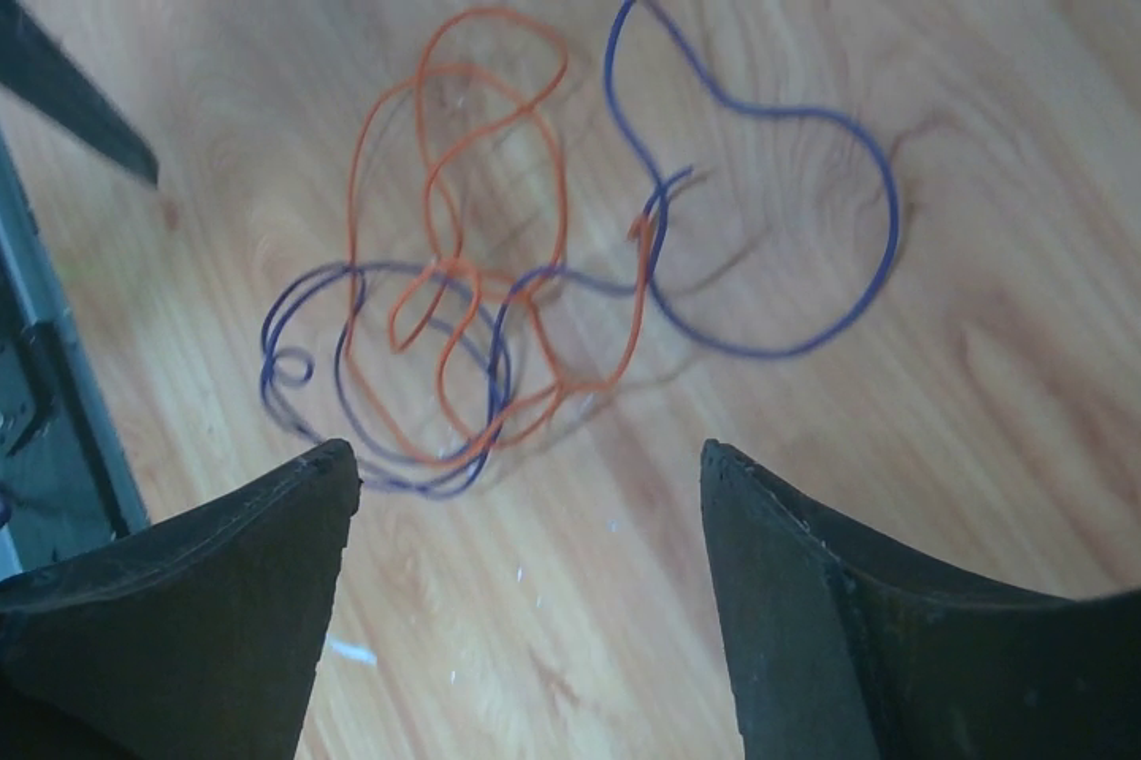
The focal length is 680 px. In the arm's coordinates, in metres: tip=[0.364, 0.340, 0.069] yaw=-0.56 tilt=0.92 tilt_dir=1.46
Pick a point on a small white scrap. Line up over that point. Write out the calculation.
Small white scrap: at (355, 653)
Spot straight below the gripper: (624, 425)
Error right in the picture ≈ -0.120 m
Error up in the picture ≈ -0.102 m
Picture right, in the arm's axes = (cos(yaw), sin(yaw)) = (cos(-0.56), sin(-0.56)) = (0.847, -0.531)
Picture up, in the arm's axes = (-sin(yaw), cos(yaw)) = (0.531, 0.847)
Move = error right × picture right + error up × picture up = -0.120 × (0.847, -0.531) + (-0.102) × (0.531, 0.847) = (-0.156, -0.023) m
New position = tip + move = (0.364, 0.340) + (-0.156, -0.023) = (0.208, 0.317) m
Length of the move = √((-0.156)² + (-0.023)²) = 0.158 m
Lined up already (within 0.02 m)? 0.158 ≥ 0.02, so no
